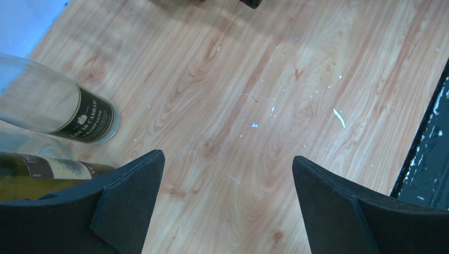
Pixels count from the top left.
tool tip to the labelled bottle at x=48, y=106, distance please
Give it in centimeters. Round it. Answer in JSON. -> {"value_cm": 25}
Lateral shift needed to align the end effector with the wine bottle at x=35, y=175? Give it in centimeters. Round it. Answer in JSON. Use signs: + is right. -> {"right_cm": -19}
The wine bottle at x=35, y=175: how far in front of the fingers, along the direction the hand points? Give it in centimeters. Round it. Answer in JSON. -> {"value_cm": 2}
